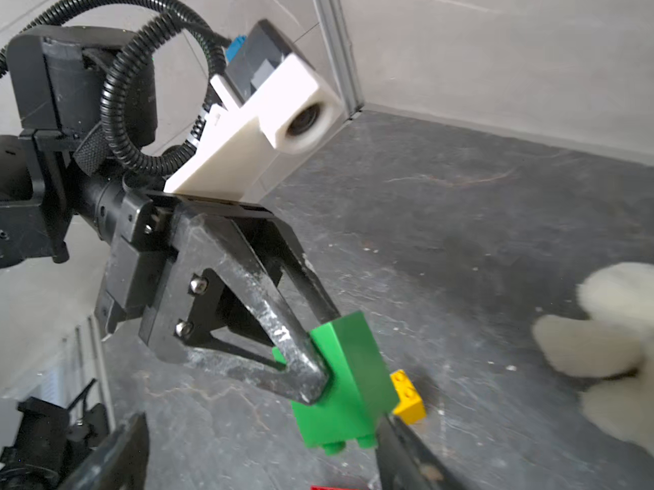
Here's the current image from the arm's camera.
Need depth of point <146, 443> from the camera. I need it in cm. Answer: 7.9
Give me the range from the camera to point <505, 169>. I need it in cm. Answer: 53.0
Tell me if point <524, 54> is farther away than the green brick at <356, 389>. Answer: Yep.
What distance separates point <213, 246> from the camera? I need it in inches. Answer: 5.3
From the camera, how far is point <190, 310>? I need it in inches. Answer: 5.5
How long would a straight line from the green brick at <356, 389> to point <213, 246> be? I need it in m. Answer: 0.075
